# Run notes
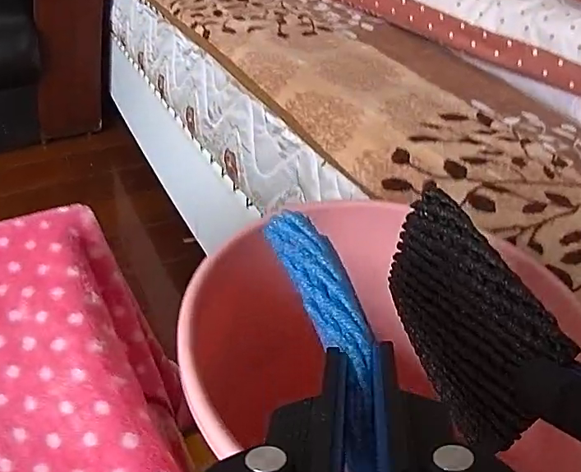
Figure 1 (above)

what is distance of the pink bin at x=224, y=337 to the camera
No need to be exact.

around 252 mm

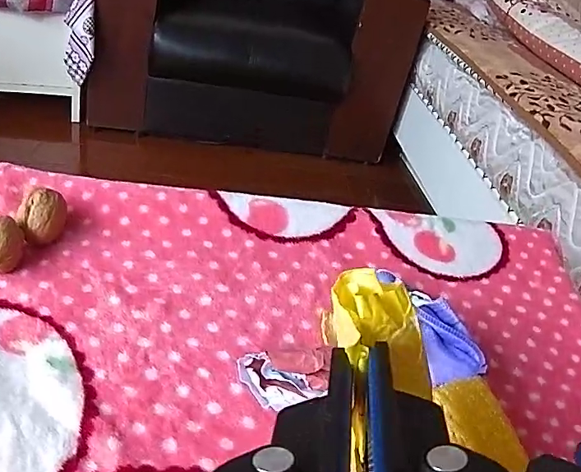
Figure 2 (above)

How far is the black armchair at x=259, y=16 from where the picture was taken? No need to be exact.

around 1383 mm

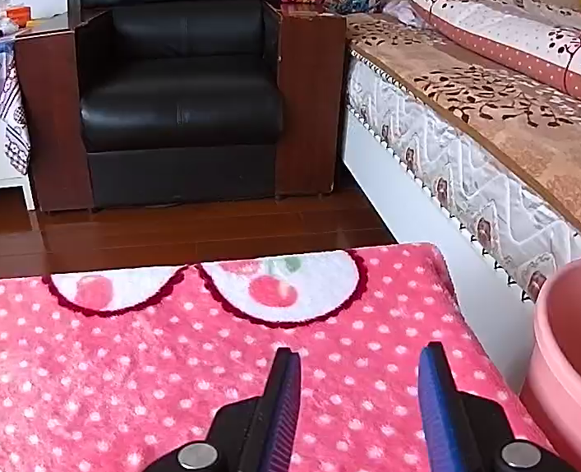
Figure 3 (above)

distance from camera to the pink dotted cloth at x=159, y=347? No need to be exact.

around 319 mm

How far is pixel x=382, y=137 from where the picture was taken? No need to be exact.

around 1170 mm

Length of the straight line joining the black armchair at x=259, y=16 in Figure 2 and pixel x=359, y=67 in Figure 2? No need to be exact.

around 340 mm

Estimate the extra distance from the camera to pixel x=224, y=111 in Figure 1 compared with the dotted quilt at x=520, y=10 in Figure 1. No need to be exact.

around 153 mm

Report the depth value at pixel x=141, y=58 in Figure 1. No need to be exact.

around 973 mm

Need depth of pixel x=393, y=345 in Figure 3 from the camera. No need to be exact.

around 323 mm

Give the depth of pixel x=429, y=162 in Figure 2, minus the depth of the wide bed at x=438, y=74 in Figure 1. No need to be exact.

692 mm

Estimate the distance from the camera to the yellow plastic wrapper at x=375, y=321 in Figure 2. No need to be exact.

around 126 mm

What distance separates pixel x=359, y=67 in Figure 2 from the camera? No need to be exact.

around 1336 mm

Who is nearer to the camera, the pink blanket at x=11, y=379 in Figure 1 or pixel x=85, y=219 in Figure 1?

the pink blanket at x=11, y=379 in Figure 1

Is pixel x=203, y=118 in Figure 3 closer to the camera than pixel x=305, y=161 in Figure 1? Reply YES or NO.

NO

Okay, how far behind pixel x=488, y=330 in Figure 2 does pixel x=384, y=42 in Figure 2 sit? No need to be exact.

around 966 mm

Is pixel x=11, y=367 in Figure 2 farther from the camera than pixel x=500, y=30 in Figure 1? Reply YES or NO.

NO

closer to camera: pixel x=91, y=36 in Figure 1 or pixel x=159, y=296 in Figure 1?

pixel x=159, y=296 in Figure 1

